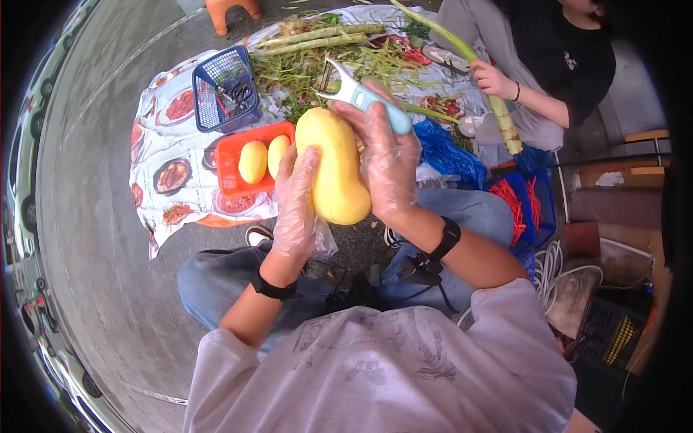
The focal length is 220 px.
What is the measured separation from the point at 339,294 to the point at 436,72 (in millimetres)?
981

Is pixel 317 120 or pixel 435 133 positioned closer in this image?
pixel 317 120

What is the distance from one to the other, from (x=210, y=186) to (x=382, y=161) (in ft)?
2.543

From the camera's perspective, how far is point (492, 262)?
10.22 inches

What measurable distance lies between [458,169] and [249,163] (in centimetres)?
77.9

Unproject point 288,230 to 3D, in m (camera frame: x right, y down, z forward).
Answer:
(-0.064, 0.017, 0.271)

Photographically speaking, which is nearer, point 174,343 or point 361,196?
point 361,196

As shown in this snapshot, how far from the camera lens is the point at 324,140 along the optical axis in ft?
0.788

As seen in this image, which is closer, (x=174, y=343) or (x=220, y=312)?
(x=220, y=312)

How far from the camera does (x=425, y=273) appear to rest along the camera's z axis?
27.8 centimetres

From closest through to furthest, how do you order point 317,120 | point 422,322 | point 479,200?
point 317,120 < point 422,322 < point 479,200

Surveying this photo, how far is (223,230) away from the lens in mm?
785

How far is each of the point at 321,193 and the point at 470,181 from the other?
0.779 meters

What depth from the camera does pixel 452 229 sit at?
0.854ft

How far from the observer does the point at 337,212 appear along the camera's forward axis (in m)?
0.264

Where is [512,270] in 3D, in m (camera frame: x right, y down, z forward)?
(0.264, 0.082, 0.255)

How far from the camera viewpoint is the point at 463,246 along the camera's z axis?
0.274 metres

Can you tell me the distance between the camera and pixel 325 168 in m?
0.246

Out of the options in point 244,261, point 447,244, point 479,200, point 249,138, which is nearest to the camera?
point 447,244

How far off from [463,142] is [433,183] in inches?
10.20

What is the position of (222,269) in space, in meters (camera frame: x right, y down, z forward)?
(-0.205, 0.093, 0.343)

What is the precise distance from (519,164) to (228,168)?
128.0cm

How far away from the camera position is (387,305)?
461 mm
